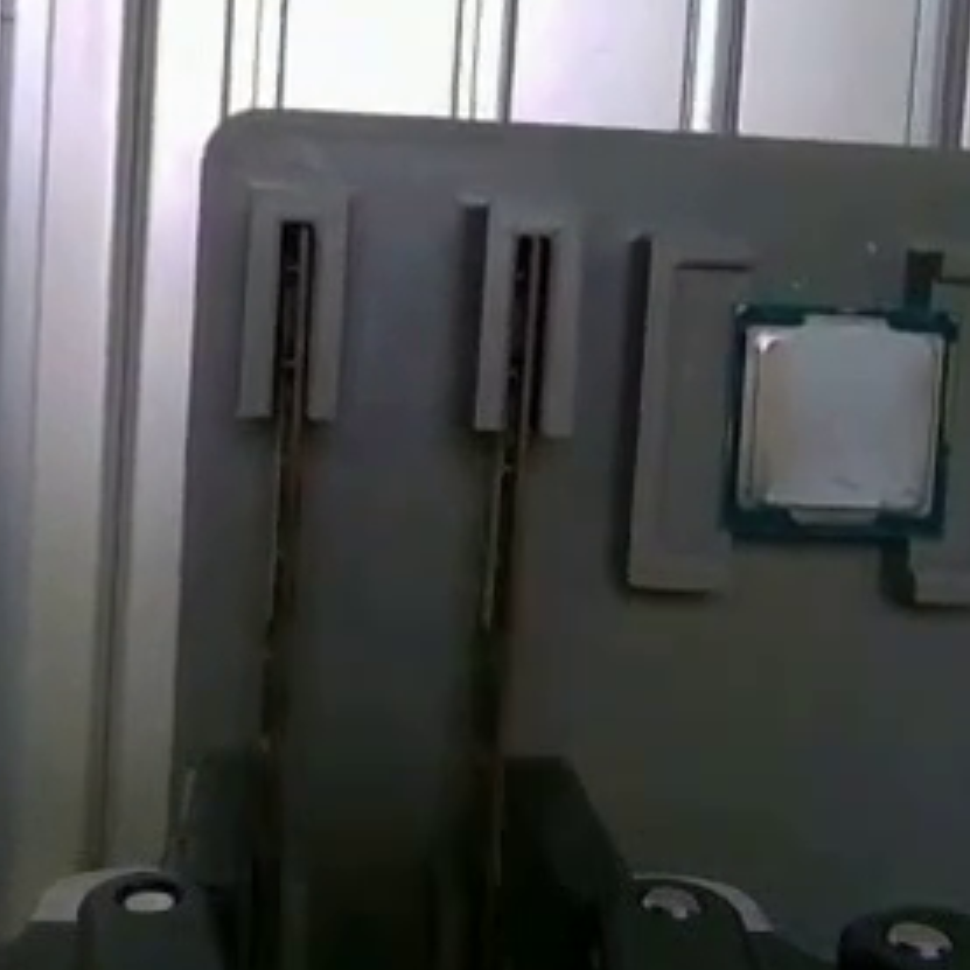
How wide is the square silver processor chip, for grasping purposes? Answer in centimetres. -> 3.2 cm
